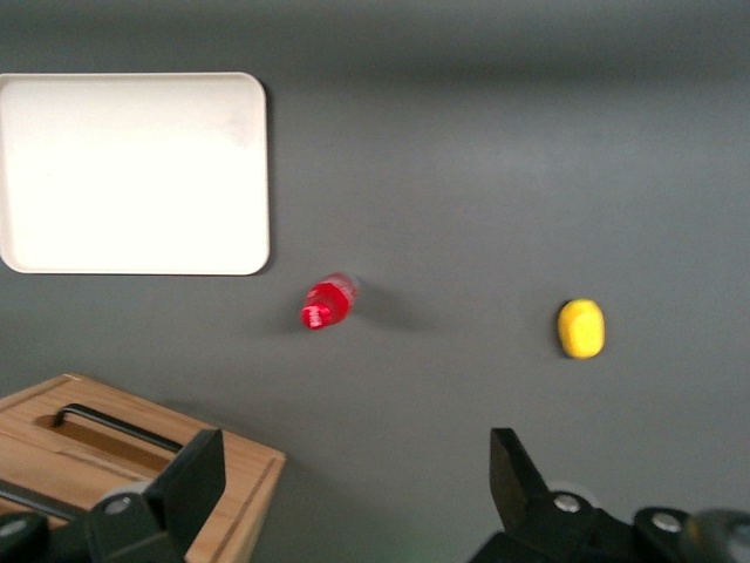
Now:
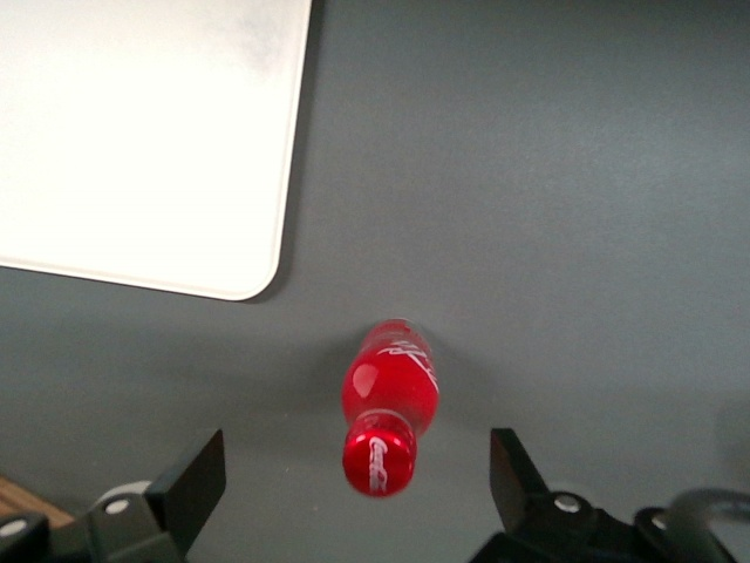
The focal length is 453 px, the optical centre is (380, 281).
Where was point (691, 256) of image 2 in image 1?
[493, 216]
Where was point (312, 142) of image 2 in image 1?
[277, 182]
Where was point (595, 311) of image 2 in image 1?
[446, 253]
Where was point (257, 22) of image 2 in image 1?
[237, 120]
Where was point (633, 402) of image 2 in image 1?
[474, 301]
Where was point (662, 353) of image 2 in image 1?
[486, 271]
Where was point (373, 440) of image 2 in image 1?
[311, 308]
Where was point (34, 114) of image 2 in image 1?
[120, 186]
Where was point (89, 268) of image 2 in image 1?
[163, 268]
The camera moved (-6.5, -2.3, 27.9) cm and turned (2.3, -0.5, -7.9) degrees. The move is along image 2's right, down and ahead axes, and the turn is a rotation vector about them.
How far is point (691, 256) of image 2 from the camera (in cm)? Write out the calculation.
In image 1: (493, 216)
Lens distortion: small
With the camera's turn undone = (493, 216) rotated by (-2.3, 0.5, 7.9) degrees = (503, 251)
Shift in x = 503 - 691 = -188 px
Pixels from centre = 503 - 380 = 123 px
Depth = (focal length · move right - pixels from centre · move ahead) / shift = (453 · (-6.5) - 123 · 27.9) / (-188) = (-2944.5 - 3431.7) / (-188) = -6376.2 / (-188) = 33.9 cm
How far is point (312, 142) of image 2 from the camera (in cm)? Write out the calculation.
In image 1: (277, 182)
Lens distortion: small
With the camera's turn undone = (277, 182) rotated by (-2.3, 0.5, 7.9) degrees = (295, 188)
Shift in y = 188 - 142 = 46 px
Pixels from centre = 188 - 281 = -93 px
Depth = (focal length · move down - pixels from centre · move ahead) / shift = (453 · (-2.3) - (-93) · 27.9) / 46 = (-1041.9 - (-2594.7)) / 46 = 1552.8 / 46 = 33.8 cm
